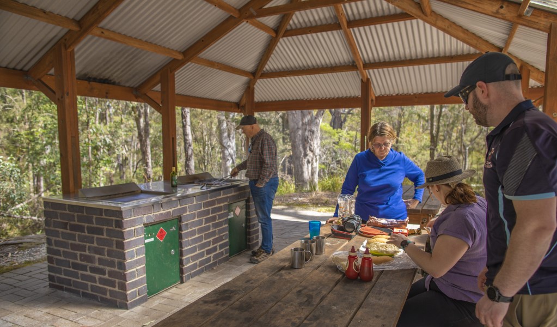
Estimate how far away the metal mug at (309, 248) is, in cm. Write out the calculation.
Opposite edges: (308, 239), (308, 260)
Physical size ~ 14.9 cm
Apparent size = 260 - 239 = 21 px
Focal length ~ 370 px
Distance from the camera = focal length * physical size / apparent size = 370 * 14.9 / 21 = 262.5 cm
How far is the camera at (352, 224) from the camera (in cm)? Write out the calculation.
Opposite edges: (342, 222), (362, 222)
Physical size ~ 16.9 cm
Apparent size = 362 - 342 = 20 px
Distance from the camera = focal length * physical size / apparent size = 370 * 16.9 / 20 = 312.6 cm
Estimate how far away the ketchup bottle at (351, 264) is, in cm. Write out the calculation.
Opposite edges: (354, 246), (349, 279)
Physical size ~ 19.9 cm
Apparent size = sqrt((354 - 349)**2 + (279 - 246)**2) = 33 px
Distance from the camera = focal length * physical size / apparent size = 370 * 19.9 / 33 = 223.1 cm
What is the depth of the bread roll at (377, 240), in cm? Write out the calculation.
Opposite edges: (367, 240), (387, 240)
Physical size ~ 15.1 cm
Apparent size = 387 - 367 = 20 px
Distance from the camera = focal length * physical size / apparent size = 370 * 15.1 / 20 = 279.4 cm
